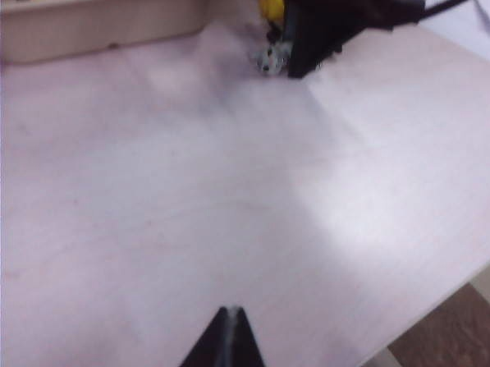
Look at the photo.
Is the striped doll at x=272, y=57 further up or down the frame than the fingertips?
up
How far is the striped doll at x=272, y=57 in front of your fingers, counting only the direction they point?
189mm
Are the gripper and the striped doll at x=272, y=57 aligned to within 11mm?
no
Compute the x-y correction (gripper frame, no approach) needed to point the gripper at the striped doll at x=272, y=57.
right by 10mm, up by 25mm
